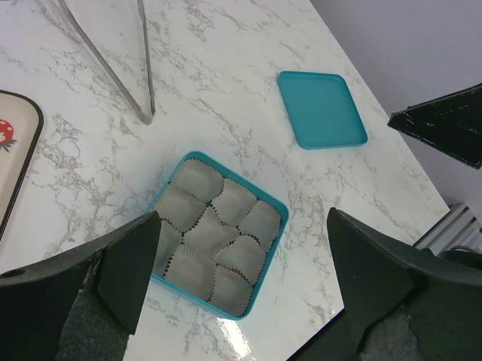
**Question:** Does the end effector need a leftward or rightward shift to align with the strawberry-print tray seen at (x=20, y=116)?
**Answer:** left

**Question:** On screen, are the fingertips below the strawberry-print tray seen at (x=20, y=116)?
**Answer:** yes

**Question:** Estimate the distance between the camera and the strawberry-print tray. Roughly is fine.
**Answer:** 41 cm

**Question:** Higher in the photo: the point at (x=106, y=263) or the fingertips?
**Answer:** the fingertips

